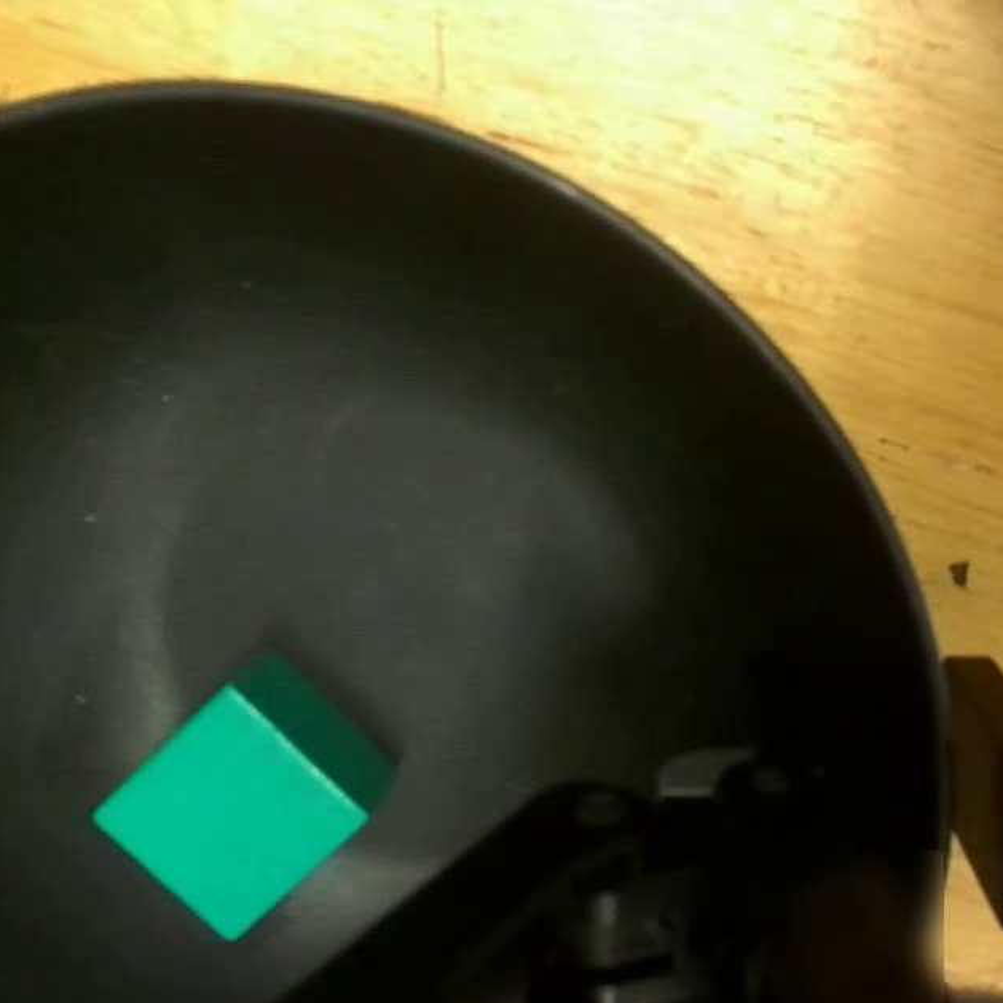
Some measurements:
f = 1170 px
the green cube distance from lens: 18.5 cm
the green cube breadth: 3.8 cm
